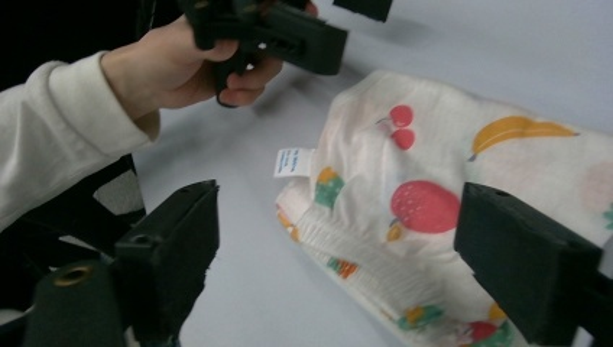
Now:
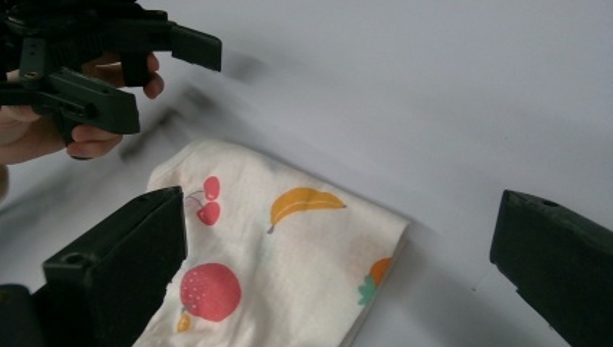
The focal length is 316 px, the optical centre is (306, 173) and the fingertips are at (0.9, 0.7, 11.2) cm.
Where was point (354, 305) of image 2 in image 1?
[600, 230]
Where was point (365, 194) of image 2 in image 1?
[591, 126]
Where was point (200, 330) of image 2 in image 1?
[412, 240]
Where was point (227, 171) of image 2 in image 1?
[422, 99]
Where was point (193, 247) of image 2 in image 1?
[399, 166]
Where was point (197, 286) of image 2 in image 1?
[413, 199]
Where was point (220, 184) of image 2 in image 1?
[413, 112]
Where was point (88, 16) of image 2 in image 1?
out of view
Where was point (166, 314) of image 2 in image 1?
[372, 225]
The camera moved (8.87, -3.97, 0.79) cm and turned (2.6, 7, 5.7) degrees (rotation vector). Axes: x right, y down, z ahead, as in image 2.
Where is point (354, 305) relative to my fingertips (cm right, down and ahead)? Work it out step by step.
In image 1: (600, 230)
Lens distortion: small
Corrected for the turn = (600, 230) rotated by (-2.6, -7, -5.7) degrees = (541, 214)
Disparity in x = 541 - 354 = 187 px
Pixels from centre = 541 - 306 = 235 px
Depth = (focal length * move right - pixels from centre * move ahead) / disparity = (316 * 8.87 - 235 * 0.79) / 187 = (2802.92 - 185.65) / 187 = 2617.27 / 187 = 14.0 cm
Right of the camera = (x - centre x) * depth / focal length = (354 - 306) * 14.0 / 316 = 2.1 cm
Down from the camera = (y - centre y) * depth / focal length = (305 - 173) * 14.0 / 316 = 5.8 cm
From the fingertips = (right, down, depth) - fingertips = (2.1, 5.8, 14.0) - (0.9, 0.7, 11.2) = (1.2, 5.1, 2.8) cm
Between the fingers? no
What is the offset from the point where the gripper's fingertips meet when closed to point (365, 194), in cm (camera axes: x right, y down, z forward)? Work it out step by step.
In image 1: (591, 126)
Lens distortion: small
Corrected for the turn = (591, 126) rotated by (-2.6, -7, -5.7) degrees = (521, 121)
Disparity in x = 521 - 365 = 156 px
Pixels from centre = 521 - 306 = 215 px
Depth = (focal length * move right - pixels from centre * move ahead) / disparity = (316 * 8.87 - 215 * 0.79) / 156 = (2802.92 - 169.85) / 156 = 2633.07 / 156 = 16.9 cm
Right of the camera = (x - centre x) * depth / focal length = (365 - 306) * 16.9 / 316 = 3.2 cm
Down from the camera = (y - centre y) * depth / focal length = (194 - 173) * 16.9 / 316 = 1.1 cm
From the fingertips = (right, down, depth) - fingertips = (3.2, 1.1, 16.9) - (0.9, 0.7, 11.2) = (2.3, 0.4, 5.7) cm
Between the fingers? no
